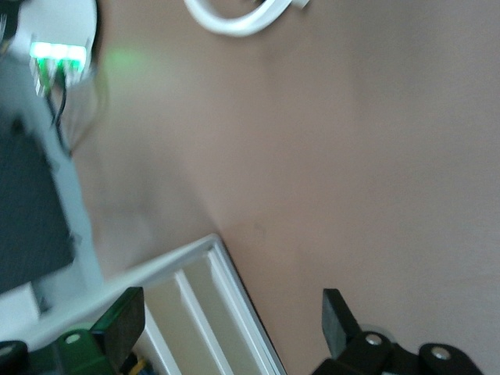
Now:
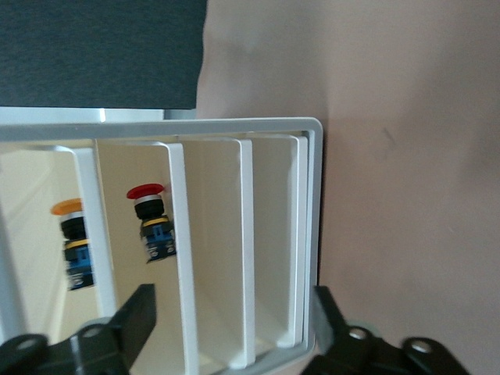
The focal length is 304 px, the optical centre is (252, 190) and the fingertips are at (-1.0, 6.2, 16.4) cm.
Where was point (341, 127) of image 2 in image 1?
[231, 232]
